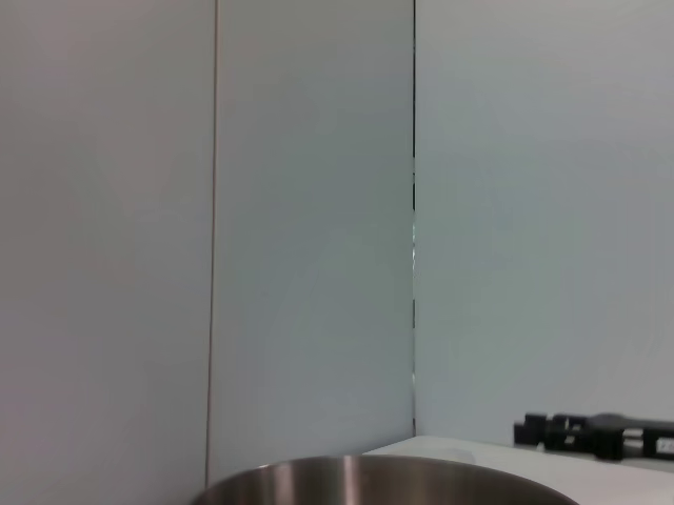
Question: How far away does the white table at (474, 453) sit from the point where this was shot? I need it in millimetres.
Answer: approx. 836mm

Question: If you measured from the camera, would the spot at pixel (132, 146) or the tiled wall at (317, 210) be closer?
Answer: the spot at pixel (132, 146)

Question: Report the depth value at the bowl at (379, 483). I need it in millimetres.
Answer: approx. 446mm

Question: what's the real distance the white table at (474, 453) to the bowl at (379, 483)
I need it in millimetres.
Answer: approx. 431mm

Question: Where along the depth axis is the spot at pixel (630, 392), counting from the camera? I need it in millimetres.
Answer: approx. 792mm

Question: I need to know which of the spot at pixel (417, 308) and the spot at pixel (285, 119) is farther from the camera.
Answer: the spot at pixel (417, 308)

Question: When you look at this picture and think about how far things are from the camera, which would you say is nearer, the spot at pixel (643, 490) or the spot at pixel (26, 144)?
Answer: the spot at pixel (26, 144)

